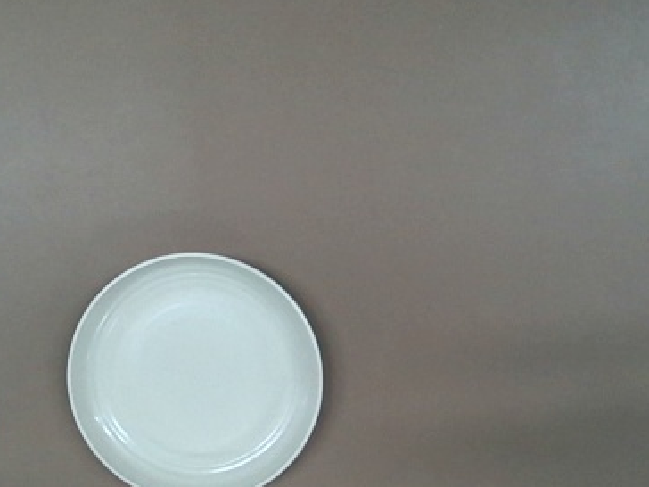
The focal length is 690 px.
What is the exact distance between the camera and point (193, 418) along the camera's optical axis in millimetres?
540

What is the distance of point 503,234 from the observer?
0.551 meters

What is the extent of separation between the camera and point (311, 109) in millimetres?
541

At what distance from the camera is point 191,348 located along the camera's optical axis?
538 mm

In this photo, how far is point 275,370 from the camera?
0.540 metres

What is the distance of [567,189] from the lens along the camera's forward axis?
1.812 ft

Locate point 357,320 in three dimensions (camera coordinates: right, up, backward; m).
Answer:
(0.025, -0.061, -0.547)

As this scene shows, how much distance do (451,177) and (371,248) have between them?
0.082 meters

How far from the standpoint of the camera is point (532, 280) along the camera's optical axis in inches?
21.78

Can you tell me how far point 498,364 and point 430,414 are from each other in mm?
67

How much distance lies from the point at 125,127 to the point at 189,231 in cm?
9.4

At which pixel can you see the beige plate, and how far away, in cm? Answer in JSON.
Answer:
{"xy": [195, 377], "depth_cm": 53.9}

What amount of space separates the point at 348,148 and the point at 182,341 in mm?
199

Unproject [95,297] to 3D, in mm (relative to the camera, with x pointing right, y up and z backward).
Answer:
(-183, -43, -538)

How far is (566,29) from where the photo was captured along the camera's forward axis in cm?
54.8
